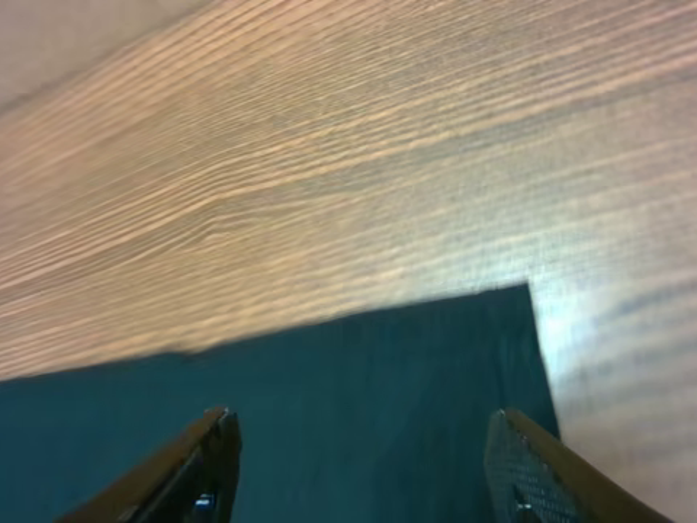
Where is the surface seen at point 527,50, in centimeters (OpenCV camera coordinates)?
(8.6, -10.1, 22.2)

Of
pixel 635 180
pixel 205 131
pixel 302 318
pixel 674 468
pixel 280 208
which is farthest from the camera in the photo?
pixel 205 131

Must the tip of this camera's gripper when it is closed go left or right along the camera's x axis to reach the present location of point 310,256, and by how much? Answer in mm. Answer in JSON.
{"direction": "left", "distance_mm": 22}

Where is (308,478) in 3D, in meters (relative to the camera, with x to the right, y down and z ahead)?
(-0.017, 0.095, 0.207)

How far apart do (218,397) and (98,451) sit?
0.080m

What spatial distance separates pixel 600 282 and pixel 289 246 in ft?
0.473

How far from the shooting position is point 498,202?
208mm

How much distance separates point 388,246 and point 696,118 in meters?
0.138

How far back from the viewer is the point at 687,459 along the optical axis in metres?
0.158

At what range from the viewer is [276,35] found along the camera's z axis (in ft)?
0.946

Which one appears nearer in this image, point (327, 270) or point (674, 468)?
point (674, 468)

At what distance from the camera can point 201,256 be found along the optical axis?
264 millimetres

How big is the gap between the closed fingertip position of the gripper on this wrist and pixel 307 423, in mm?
127

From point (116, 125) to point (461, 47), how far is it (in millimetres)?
232

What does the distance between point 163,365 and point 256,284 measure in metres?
0.068

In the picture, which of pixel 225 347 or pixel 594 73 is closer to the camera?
pixel 594 73

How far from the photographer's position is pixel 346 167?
244 mm

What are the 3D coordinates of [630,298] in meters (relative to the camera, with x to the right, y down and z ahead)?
(0.109, 0.014, 0.178)

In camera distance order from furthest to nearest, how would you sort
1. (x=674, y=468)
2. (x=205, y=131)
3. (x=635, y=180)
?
(x=205, y=131)
(x=635, y=180)
(x=674, y=468)

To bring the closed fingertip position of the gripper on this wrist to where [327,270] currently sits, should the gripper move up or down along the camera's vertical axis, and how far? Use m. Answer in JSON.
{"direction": "up", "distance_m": 0.030}

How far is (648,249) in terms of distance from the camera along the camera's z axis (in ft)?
0.590

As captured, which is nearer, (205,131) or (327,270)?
(327,270)

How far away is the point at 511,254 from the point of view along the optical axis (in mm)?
200

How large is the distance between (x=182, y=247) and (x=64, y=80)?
200 mm

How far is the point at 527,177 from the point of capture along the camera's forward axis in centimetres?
20.6

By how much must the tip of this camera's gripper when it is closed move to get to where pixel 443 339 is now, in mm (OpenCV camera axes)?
(38, -1, 106)

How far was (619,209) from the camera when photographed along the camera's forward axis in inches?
7.39
